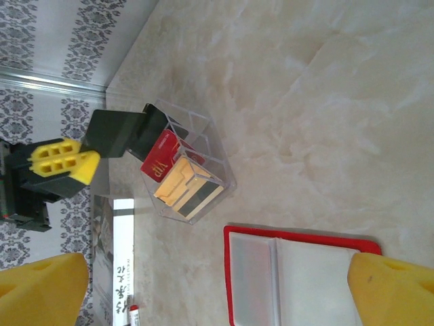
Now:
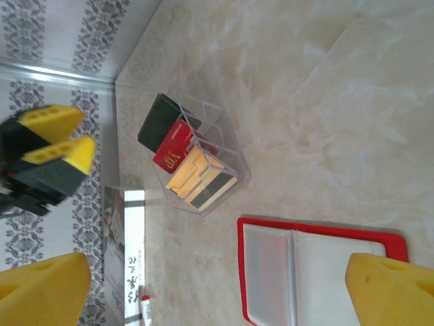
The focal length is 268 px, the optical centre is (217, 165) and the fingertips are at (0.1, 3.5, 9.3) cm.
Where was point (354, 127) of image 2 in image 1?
[332, 138]
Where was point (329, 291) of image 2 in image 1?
[311, 298]
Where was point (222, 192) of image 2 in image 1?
[209, 201]
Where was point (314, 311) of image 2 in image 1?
[298, 318]
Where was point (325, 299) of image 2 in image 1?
[308, 306]
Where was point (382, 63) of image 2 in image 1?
[356, 78]
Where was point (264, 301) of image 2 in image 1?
[249, 309]
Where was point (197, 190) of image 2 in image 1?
[184, 199]
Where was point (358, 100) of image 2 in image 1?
[335, 112]
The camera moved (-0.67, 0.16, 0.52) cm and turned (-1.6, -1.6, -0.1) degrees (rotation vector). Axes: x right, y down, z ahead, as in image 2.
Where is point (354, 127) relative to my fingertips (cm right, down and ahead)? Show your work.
In image 1: (332, 138)
Lens distortion: small
With the camera's turn undone = (332, 138) rotated by (1.6, 1.6, 0.1) degrees = (341, 130)
Disparity in x = 341 - 354 = -13 px
Pixels from centre = 341 - 217 = 124 px
Depth = (focal length · move right - pixels from centre · move ahead) / disparity = (268 · (-0.67) - 124 · 0.52) / (-13) = (-179.56 - 64.48) / (-13) = -244.04 / (-13) = 18.8 cm
Right of the camera = (x - centre x) · depth / focal length = (354 - 217) · 18.8 / 268 = 9.6 cm
Down from the camera = (y - centre y) · depth / focal length = (127 - 165) · 18.8 / 268 = -2.7 cm
Offset = (right, down, depth) - fingertips = (9.6, -2.7, 18.8) - (0.1, 3.5, 9.3) = (9.5, -6.2, 9.5) cm
Between the fingers? no
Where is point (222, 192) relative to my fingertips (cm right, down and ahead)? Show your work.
In image 1: (209, 201)
Lens distortion: small
With the camera's turn undone = (209, 201) rotated by (1.6, 1.6, 0.1) degrees = (216, 193)
Disparity in x = 216 - 222 = -6 px, too small to triangulate
Depth by eye ≈ 30.3 cm
Right of the camera = (x - centre x) · depth / focal length = (222 - 217) · 30.3 / 268 = 0.6 cm
Down from the camera = (y - centre y) · depth / focal length = (192 - 165) · 30.3 / 268 = 3.1 cm
Offset = (right, down, depth) - fingertips = (0.6, 3.1, 30.3) - (0.1, 3.5, 9.3) = (0.5, -0.4, 21.0) cm
Between the fingers? no
